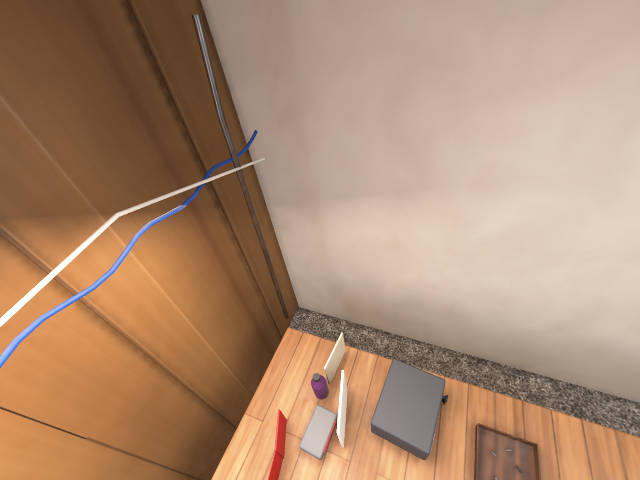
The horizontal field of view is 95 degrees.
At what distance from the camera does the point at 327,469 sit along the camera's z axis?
1.131m

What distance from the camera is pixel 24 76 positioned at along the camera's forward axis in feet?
2.318

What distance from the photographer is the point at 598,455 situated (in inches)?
41.68

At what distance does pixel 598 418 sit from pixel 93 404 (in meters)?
2.584

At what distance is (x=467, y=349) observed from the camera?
2.048 m

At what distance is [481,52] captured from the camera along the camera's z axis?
2.992 feet

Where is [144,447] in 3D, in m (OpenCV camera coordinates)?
(-0.746, 0.882, 1.245)

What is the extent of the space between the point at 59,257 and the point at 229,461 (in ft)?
3.263

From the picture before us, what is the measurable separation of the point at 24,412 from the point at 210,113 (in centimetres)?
117.7

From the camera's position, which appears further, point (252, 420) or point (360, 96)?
point (252, 420)

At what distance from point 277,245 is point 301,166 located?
70.4 centimetres

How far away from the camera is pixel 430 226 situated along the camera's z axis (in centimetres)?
144.1

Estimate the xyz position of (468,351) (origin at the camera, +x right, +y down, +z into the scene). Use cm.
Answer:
(104.4, 78.4, 206.0)

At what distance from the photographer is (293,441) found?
1211 millimetres

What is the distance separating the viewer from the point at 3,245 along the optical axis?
724 millimetres

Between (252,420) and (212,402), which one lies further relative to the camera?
(212,402)

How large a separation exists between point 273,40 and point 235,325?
1433 mm

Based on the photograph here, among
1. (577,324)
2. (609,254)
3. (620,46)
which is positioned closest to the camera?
(620,46)

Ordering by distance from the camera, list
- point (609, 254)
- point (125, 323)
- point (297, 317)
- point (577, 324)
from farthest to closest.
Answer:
point (297, 317)
point (577, 324)
point (609, 254)
point (125, 323)

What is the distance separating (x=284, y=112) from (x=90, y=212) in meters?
0.838

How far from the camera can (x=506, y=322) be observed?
5.613 feet

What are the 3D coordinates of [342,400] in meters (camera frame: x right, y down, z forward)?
(0.086, 0.612, 1.118)

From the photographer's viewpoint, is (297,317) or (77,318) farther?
(297,317)
